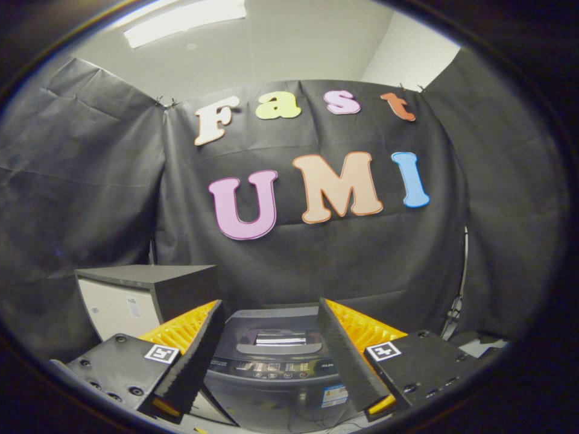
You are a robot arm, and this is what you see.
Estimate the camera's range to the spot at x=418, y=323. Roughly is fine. About 59 cm.
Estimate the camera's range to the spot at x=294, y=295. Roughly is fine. About 66 cm.
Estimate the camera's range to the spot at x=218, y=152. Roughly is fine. About 80 cm.
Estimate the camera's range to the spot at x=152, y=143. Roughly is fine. About 83 cm.
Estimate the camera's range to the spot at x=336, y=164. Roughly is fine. About 75 cm.
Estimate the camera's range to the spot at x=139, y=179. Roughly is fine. About 75 cm.
